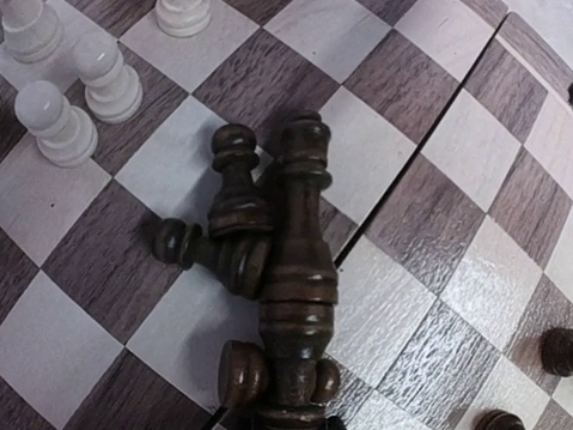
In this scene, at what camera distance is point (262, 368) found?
8.4cm

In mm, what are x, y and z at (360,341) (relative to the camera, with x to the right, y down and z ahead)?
(19, 33, 105)

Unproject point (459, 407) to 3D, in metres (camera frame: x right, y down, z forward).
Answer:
(0.050, 0.055, 0.107)

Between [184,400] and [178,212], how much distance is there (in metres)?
0.047

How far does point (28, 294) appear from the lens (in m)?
0.094

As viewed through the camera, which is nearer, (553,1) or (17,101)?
(17,101)

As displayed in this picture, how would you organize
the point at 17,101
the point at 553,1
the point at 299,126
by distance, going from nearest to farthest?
the point at 17,101 < the point at 299,126 < the point at 553,1

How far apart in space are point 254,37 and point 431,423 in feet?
0.400

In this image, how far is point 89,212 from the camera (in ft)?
0.329

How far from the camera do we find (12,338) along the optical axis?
91mm

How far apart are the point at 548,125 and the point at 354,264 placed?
9.2 cm

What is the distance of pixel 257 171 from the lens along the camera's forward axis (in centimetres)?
10.9

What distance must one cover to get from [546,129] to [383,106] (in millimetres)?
65

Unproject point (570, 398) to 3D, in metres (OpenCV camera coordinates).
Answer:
(0.098, 0.063, 0.114)

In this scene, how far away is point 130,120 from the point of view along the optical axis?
0.107m

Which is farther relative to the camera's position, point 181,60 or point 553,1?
point 553,1

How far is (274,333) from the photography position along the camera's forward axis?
8.4cm

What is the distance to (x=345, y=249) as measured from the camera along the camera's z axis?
0.109 metres

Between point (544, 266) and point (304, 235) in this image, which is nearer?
point (304, 235)

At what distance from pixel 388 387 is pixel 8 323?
4.01 inches

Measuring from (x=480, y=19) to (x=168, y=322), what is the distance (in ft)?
0.477

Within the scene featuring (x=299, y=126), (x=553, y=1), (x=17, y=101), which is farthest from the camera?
(x=553, y=1)

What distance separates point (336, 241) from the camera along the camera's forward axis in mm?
109
